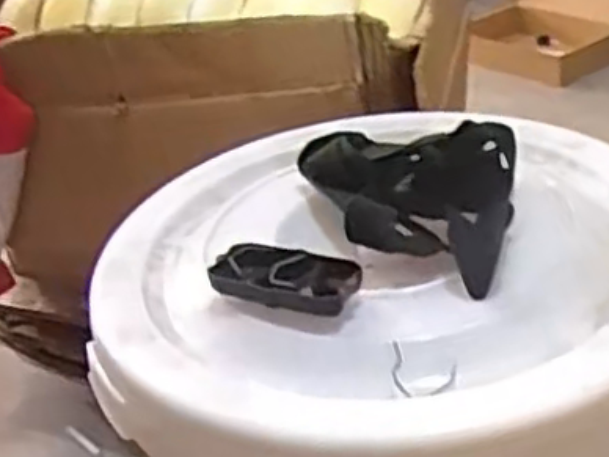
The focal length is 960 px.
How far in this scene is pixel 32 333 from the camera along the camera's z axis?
1.42m

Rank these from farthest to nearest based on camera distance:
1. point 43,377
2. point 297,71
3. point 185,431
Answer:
point 43,377, point 297,71, point 185,431

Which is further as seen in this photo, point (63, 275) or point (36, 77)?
point (63, 275)

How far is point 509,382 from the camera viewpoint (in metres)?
0.61

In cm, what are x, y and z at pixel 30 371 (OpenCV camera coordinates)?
(-40.8, 21.2, 143.4)

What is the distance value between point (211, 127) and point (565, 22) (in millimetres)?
1658

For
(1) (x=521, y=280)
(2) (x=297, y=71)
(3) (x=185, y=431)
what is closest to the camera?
(3) (x=185, y=431)

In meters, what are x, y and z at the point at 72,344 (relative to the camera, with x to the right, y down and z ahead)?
(-0.336, 0.168, 1.396)

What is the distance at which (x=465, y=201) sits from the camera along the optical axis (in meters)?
0.75

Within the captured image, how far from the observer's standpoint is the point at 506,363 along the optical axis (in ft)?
2.06

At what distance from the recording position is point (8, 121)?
1130 millimetres

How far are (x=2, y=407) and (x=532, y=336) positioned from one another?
3.383 ft

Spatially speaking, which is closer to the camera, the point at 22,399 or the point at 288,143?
the point at 288,143

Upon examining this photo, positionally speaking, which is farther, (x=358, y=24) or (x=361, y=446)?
(x=358, y=24)

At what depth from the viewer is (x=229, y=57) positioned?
3.422ft

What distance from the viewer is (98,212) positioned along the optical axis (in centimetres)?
117.4

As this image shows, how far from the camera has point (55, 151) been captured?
44.59 inches

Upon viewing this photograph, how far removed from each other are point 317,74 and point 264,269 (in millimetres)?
379

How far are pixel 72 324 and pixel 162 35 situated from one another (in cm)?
51.0

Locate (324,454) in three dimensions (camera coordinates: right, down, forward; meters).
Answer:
(0.012, 0.139, 0.596)

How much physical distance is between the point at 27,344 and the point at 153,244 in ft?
2.22

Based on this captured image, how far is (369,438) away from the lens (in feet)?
1.91

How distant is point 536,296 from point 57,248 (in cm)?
72.4
